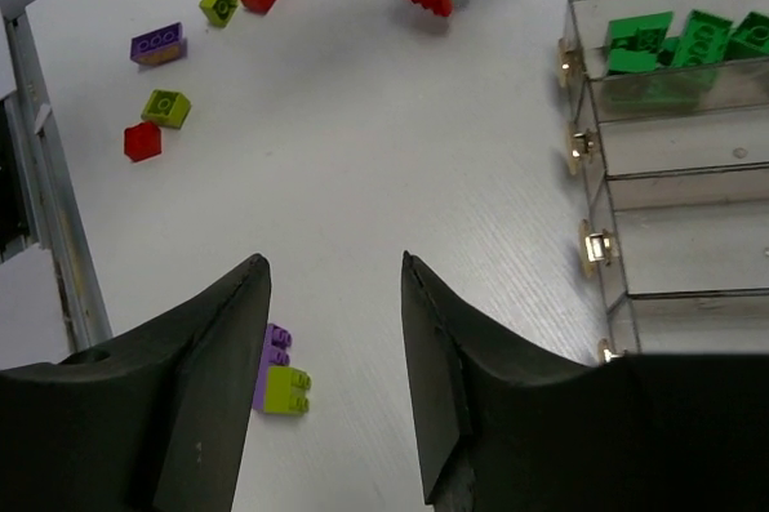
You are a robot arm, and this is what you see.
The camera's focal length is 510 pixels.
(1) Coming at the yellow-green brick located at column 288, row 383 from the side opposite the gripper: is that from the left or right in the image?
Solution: left
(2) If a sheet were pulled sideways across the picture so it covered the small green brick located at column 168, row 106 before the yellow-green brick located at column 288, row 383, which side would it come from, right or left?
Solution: left
